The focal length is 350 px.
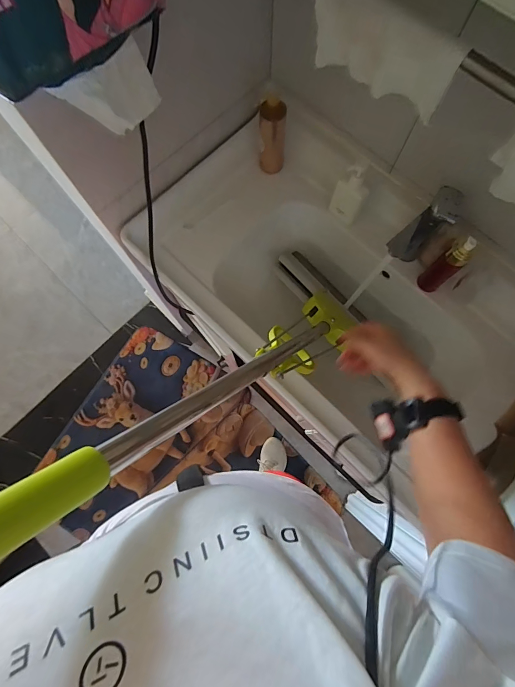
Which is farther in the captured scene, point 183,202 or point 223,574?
point 183,202

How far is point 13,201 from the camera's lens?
1724 mm

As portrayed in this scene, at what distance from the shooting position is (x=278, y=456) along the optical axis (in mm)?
1350

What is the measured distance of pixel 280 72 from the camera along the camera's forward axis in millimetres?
736

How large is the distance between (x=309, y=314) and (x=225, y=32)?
50.8 cm

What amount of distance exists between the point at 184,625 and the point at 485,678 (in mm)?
144

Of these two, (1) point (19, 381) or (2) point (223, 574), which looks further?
(1) point (19, 381)

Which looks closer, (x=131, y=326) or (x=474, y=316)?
(x=474, y=316)

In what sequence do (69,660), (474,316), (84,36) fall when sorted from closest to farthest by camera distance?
1. (69,660)
2. (84,36)
3. (474,316)

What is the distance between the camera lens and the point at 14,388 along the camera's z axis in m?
1.626

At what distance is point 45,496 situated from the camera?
8.47 inches

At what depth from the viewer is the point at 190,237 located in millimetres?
757

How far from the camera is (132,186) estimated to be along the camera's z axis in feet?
2.244

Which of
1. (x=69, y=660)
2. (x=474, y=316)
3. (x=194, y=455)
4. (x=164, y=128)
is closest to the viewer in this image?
(x=69, y=660)

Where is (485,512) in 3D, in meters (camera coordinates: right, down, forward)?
(0.230, 0.170, 0.351)

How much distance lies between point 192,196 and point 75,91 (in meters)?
0.375

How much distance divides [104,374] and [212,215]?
1.023 metres

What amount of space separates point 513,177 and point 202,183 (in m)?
0.562

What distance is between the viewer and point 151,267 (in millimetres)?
707

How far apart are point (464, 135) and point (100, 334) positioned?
56.94 inches

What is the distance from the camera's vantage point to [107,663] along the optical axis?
7.05 inches

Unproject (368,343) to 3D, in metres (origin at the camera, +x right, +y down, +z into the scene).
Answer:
(0.157, 0.000, 0.492)

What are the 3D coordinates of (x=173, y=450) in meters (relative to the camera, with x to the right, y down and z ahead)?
(-0.341, 0.433, 1.412)
